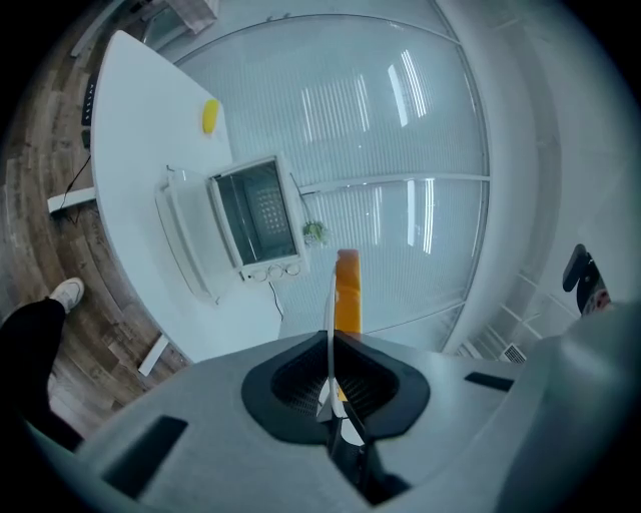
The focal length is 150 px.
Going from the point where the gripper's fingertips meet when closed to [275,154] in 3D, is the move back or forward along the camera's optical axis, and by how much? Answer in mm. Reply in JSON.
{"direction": "forward", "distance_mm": 275}

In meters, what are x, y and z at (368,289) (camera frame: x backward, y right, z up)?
(-0.906, 0.276, -0.200)

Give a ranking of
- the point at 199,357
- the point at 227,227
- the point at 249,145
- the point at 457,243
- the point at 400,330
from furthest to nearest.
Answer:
1. the point at 400,330
2. the point at 457,243
3. the point at 249,145
4. the point at 227,227
5. the point at 199,357

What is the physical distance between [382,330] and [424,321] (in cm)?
39.8

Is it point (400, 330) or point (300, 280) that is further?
point (400, 330)

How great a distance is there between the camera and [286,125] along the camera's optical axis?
53.2 centimetres

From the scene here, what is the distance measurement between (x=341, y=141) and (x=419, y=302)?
114.3 cm

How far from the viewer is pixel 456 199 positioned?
2.299ft

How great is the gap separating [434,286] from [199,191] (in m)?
1.379

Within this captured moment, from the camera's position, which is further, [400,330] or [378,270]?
[400,330]

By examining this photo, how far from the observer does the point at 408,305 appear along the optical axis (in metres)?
0.996

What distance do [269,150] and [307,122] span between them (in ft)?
0.689

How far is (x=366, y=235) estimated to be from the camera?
2.517ft

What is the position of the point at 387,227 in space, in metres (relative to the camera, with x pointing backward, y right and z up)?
(-0.755, 0.335, 0.153)

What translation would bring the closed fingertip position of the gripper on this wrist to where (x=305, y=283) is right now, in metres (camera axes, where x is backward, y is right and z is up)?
(-0.753, -0.110, -0.098)

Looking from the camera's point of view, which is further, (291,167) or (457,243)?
(457,243)

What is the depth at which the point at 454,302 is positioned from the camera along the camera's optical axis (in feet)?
3.439

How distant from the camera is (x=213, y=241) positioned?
417mm

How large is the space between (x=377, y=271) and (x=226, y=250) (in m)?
0.763

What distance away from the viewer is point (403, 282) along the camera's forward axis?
906 millimetres

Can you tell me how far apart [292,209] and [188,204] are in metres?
0.298

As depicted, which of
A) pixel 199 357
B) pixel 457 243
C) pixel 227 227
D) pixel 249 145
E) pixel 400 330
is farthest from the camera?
pixel 400 330

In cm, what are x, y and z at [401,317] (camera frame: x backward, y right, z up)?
(-104.2, 59.6, -46.3)

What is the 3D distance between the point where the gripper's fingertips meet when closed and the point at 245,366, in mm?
69

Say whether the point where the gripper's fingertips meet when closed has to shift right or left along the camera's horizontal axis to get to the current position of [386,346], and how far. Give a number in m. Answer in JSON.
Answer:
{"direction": "right", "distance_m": 0.028}

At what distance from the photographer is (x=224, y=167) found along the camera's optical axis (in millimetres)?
392

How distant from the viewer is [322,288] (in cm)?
88.3
